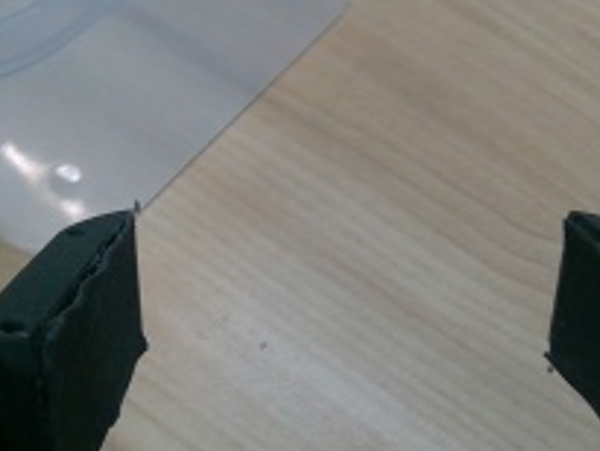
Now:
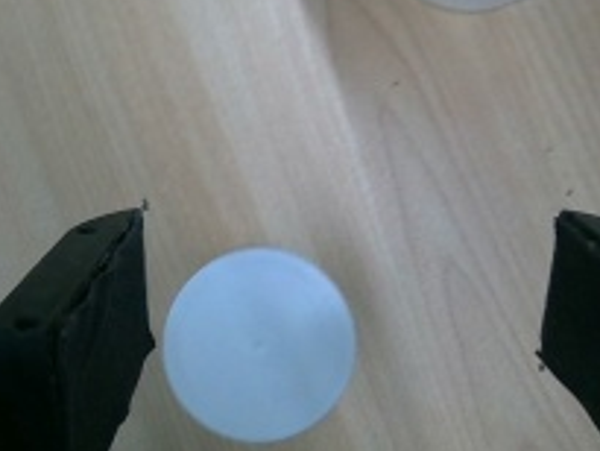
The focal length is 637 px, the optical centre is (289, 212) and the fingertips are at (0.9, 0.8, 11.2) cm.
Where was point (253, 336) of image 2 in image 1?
out of view
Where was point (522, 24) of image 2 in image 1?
[148, 231]
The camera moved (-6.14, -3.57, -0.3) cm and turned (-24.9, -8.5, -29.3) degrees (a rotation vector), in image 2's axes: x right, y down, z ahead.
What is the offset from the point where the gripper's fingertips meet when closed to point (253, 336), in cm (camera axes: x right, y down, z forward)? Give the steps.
Match in image 1: out of view, so can't triangulate
Depth by eye ≈ 13.1 cm
Right of the camera = (x − centre x) × depth ÷ focal length = (253 − 289) × 13.1 ÷ 637 = -0.7 cm
Down from the camera = (y − centre y) × depth ÷ focal length = (336 − 212) × 13.1 ÷ 637 = 2.6 cm
From the fingertips = (right, down, depth) − fingertips = (-0.7, 2.6, 13.1) − (0.9, 0.8, 11.2) = (-1.6, 1.8, 1.9) cm
Between the fingers? no
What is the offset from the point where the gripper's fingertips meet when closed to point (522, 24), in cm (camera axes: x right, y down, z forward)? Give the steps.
Match in image 1: (148, 231)
Lens distortion: small
With the camera's turn undone = (148, 231) rotated by (24.9, 8.5, 29.3) degrees = (316, -102)
Parallax in x = 316 − 522 = -206 px
Pixels from centre = 316 − 289 = 27 px
Depth = (focal length × move right − pixels from centre × move ahead) ÷ parallax = (637 × (-6.14) − 27 × (-0.3)) ÷ (-206) = (-3911.18 − (-8.1)) ÷ (-206) = -3903.08 ÷ (-206) = 18.9 cm
Right of the camera = (x − centre x) × depth ÷ focal length = (522 − 289) × 18.9 ÷ 637 = 6.9 cm
Down from the camera = (y − centre y) × depth ÷ focal length = (24 − 212) × 18.9 ÷ 637 = -5.6 cm
From the fingertips = (right, down, depth) − fingertips = (6.9, -5.6, 18.9) − (0.9, 0.8, 11.2) = (6.0, -6.4, 7.7) cm
Between the fingers? no
